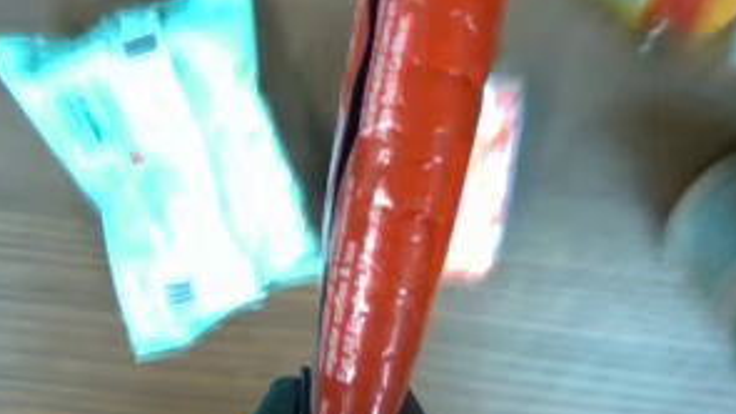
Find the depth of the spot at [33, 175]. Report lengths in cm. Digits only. 28.7
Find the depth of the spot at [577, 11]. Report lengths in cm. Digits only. 27.4
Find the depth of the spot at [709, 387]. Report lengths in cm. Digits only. 36.6
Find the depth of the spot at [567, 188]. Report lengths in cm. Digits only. 30.9
